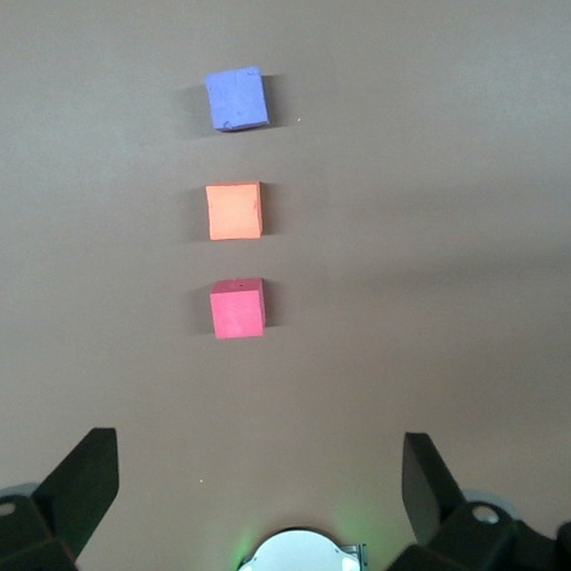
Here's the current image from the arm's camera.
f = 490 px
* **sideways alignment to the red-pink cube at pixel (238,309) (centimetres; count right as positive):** -5.6
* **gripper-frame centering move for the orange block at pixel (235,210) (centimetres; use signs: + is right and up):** -5.5, 10.3
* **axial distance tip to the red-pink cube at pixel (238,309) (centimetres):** 43.1
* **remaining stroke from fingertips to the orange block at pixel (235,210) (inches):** 16.1
